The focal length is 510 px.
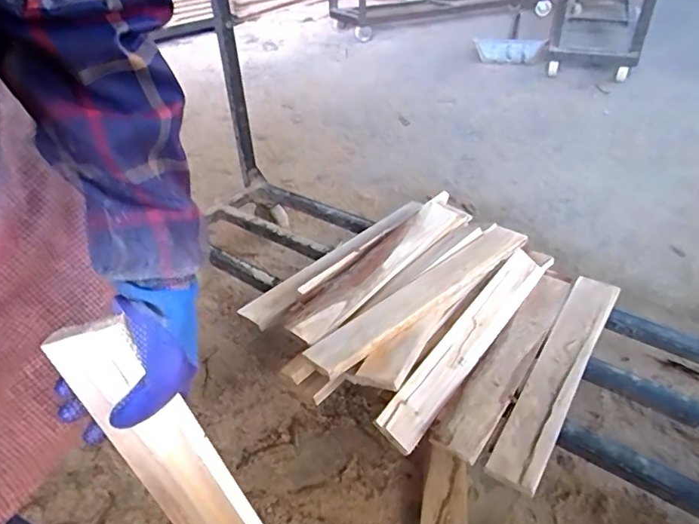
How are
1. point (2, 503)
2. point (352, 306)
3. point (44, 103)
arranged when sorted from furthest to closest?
point (352, 306) → point (2, 503) → point (44, 103)

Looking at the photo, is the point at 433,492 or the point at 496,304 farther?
the point at 496,304

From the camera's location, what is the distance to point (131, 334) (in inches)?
15.40

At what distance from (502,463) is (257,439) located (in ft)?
1.66

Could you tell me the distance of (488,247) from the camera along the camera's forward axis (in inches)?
42.39

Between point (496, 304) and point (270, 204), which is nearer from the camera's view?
point (496, 304)

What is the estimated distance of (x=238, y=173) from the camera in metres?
1.60

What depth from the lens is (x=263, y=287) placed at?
1.20 m

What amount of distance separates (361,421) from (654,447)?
1.899 ft

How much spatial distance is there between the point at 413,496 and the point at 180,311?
69.0cm

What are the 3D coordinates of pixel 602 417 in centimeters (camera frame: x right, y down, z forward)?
(51.6, 31.8, 105.1)

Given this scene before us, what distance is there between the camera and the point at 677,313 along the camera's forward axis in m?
1.32

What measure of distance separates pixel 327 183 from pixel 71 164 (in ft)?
5.53

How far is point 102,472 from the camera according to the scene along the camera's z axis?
991 millimetres

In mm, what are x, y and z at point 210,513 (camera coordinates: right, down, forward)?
(-130, 236, 481)

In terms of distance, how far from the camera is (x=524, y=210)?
5.937ft

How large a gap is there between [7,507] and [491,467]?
2.024ft

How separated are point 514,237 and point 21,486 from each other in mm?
928

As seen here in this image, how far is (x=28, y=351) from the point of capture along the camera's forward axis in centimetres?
52.8

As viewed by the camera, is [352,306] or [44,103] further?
[352,306]

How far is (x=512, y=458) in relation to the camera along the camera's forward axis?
2.528 ft

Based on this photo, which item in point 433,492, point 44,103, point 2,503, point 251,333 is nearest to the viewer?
point 44,103

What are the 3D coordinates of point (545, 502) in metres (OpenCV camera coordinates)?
(0.350, 0.430, 0.919)
